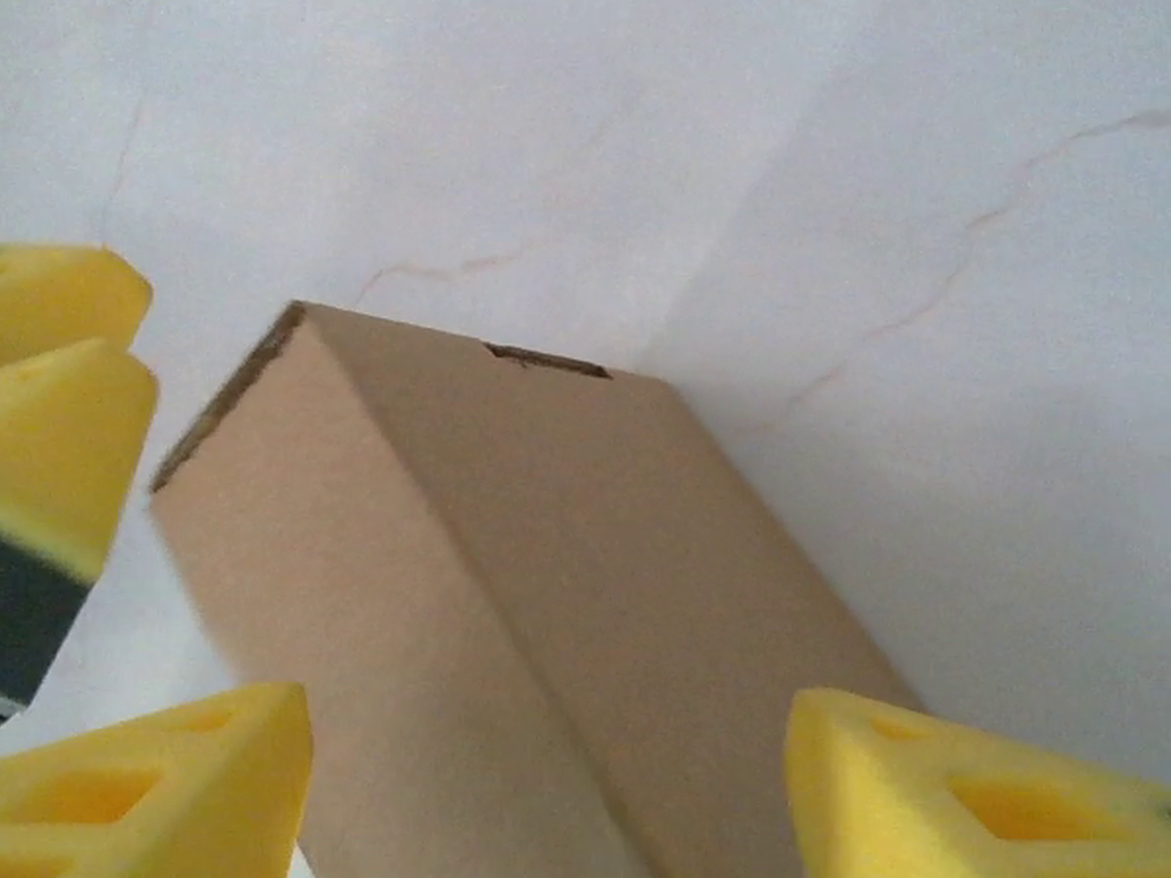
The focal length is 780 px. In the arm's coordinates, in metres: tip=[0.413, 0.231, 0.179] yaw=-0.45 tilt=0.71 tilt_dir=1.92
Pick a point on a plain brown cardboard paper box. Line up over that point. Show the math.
Plain brown cardboard paper box: pixel (553, 631)
Where the gripper would land: (621, 681)
Offset right in the image ≈ -0.010 m
Offset up in the image ≈ 0.006 m
Image right, in the arm's axes = (cos(yaw), sin(yaw)) = (cos(-0.45), sin(-0.45)) = (0.900, -0.435)
Image up, in the arm's axes = (-sin(yaw), cos(yaw)) = (0.435, 0.900)
Move = offset right * image right + offset up * image up = -0.010 * (0.900, -0.435) + 0.006 * (0.435, 0.900) = (-0.006, 0.010) m
New position = tip + move = (0.413, 0.231) + (-0.006, 0.010) = (0.407, 0.241) m
Distance to move = sqrt((-0.006)^2 + 0.010^2) = 0.012 m
Lined up before the move (within 0.02 m)? 0.012 < 0.02, so yes
